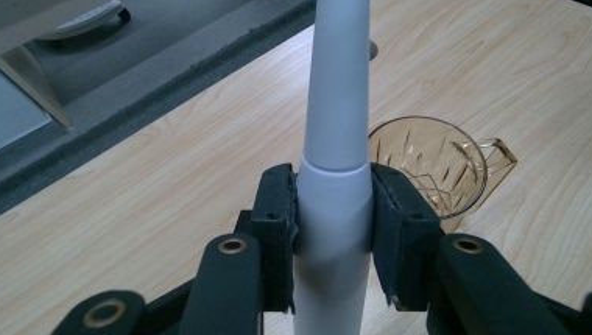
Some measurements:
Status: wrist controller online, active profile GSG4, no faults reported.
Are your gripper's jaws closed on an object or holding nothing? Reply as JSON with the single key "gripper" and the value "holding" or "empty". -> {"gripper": "holding"}
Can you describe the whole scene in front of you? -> My black gripper jaws are holding a smooth, pale grey tapered object with a seam around it. Behind it, a see-through amber mug stands on a light wood-grain surface. Dark grey flooring and part of some furniture show at the top left.
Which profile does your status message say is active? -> Profile GSG4
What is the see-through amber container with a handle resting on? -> It is resting on a light wood-grain surface.
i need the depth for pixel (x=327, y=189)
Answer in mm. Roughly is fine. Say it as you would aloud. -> eighty-seven millimetres
